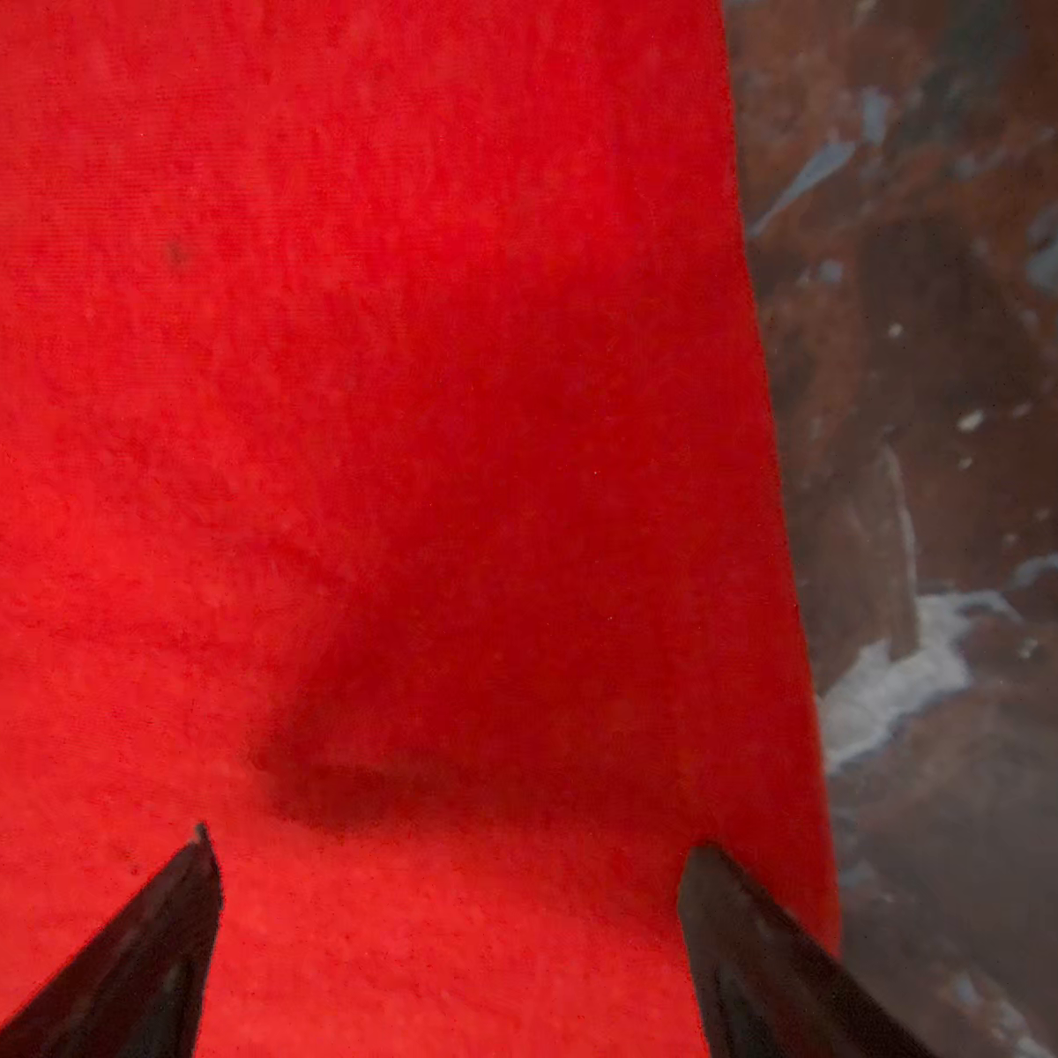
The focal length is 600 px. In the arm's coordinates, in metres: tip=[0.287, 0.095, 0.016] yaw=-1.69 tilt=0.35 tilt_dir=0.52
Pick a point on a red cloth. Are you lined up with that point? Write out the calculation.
Red cloth: pixel (197, 457)
Spot straight below the gripper: (449, 835)
Gap right in the image ≈ -0.042 m
Gap up in the image ≈ 0.060 m
Image right, in the arm's axes = (cos(yaw), sin(yaw)) = (cos(-1.69), sin(-1.69)) = (-0.119, -0.993)
Image up, in the arm's axes = (-sin(yaw), cos(yaw)) = (0.993, -0.119)
Move = gap right × image right + gap up × image up = -0.042 × (-0.119, -0.993) + 0.060 × (0.993, -0.119) = (0.065, 0.035) m
New position = tip + move = (0.287, 0.095) + (0.065, 0.035) = (0.352, 0.130) m
Distance to move = √(0.065² + 0.035²) = 0.074 m
Lined up (within 0.02 m)? 0.074 ≥ 0.02, so no
